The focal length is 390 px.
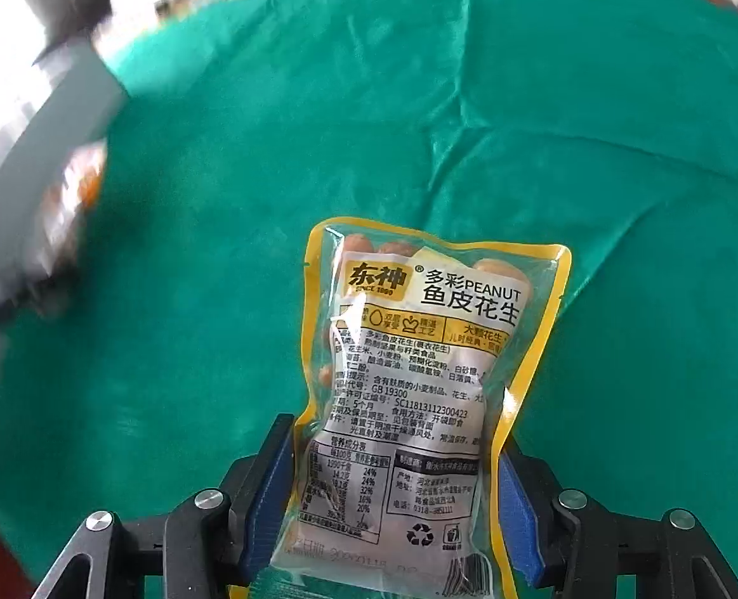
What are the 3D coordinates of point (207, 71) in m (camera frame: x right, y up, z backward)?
(-0.157, 0.222, -0.311)

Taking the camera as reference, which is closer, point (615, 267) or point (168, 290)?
point (615, 267)

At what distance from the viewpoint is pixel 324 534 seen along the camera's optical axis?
0.295ft

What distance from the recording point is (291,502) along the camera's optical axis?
3.78 inches

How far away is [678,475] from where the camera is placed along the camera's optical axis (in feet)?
0.325

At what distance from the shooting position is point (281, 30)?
30.7 centimetres

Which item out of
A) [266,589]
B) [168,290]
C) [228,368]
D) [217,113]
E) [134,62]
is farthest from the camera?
[134,62]

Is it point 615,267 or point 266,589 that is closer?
point 266,589

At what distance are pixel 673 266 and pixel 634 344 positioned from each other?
1.71 inches

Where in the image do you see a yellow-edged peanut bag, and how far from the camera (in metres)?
(429,333), 0.104 metres

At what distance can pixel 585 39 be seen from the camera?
20.5 cm

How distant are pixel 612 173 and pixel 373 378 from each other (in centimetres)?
15.1

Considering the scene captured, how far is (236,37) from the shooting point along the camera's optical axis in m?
0.335

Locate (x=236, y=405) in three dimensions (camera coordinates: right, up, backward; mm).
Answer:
(-57, -45, -157)

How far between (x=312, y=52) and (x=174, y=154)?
133 millimetres

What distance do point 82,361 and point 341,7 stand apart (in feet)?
1.208

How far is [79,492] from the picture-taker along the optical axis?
0.531 ft

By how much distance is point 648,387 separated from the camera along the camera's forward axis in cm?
11.6
